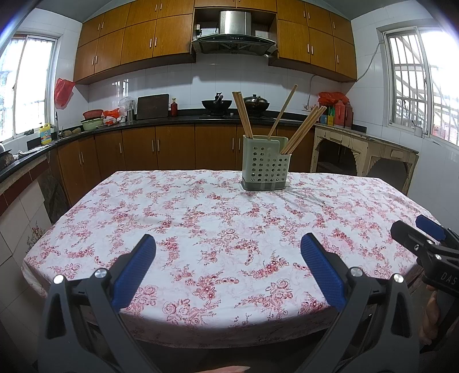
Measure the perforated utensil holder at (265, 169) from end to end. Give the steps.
Actual size ≈ 13.1 cm
Edges: (242, 162), (289, 164)
Size in pixels = √((289 − 242)² + (164 − 162)²) = 47 px
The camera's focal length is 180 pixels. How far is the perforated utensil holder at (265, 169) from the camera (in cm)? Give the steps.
Distance from the camera = focal length × actual size / size in pixels = 180 × 13.1 / 47 = 50.2 cm
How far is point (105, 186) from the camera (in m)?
0.469
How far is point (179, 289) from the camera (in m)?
0.201
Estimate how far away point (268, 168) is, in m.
0.463
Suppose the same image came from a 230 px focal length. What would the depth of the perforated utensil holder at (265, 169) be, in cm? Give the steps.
Distance from the camera = focal length × actual size / size in pixels = 230 × 13.1 / 47 = 64.1 cm
